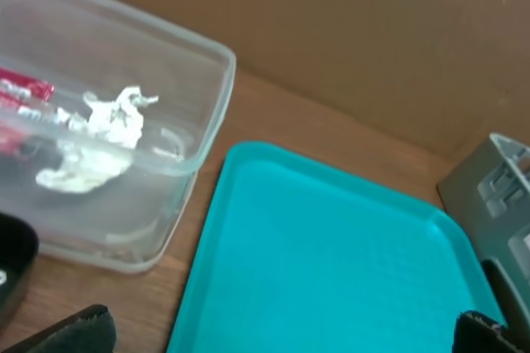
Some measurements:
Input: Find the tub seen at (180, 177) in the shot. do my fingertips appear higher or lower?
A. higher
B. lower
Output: B. lower
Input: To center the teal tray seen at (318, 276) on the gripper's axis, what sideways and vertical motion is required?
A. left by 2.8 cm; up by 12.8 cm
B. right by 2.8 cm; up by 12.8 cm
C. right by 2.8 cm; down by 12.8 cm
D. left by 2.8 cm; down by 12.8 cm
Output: C. right by 2.8 cm; down by 12.8 cm
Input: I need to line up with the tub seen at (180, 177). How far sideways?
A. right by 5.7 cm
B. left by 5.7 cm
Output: B. left by 5.7 cm
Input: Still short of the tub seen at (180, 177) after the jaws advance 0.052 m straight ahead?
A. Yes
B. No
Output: A. Yes
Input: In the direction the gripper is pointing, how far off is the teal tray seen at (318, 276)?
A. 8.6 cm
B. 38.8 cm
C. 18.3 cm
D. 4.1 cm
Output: C. 18.3 cm
